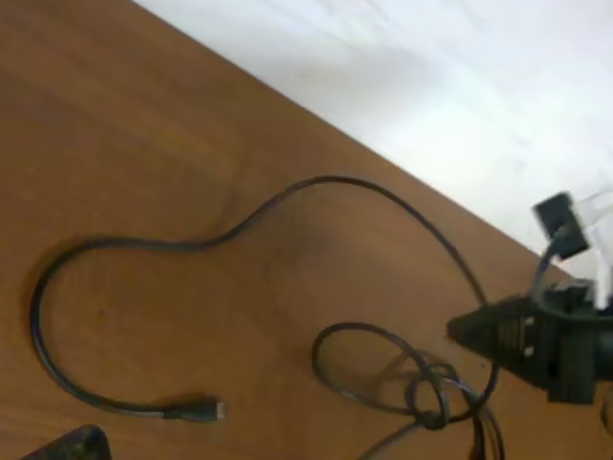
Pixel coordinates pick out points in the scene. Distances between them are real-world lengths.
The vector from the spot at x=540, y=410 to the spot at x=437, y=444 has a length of 18.2 cm.
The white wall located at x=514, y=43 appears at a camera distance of 55.0 cm.
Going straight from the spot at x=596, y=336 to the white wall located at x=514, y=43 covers 32.3 cm.
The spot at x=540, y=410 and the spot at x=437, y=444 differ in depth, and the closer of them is the spot at x=437, y=444.
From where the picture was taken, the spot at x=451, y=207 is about 72.7 cm away.
